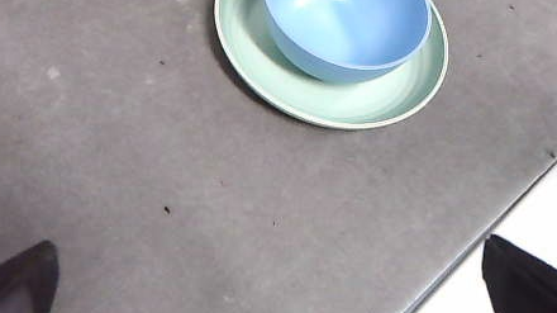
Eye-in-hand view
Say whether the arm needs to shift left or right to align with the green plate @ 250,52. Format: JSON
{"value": "left"}
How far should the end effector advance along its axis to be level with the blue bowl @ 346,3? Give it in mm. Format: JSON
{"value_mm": 416}
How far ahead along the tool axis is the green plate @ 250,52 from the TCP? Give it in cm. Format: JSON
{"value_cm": 35.0}
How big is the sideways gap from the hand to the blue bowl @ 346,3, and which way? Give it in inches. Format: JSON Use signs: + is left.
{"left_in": -2.6}
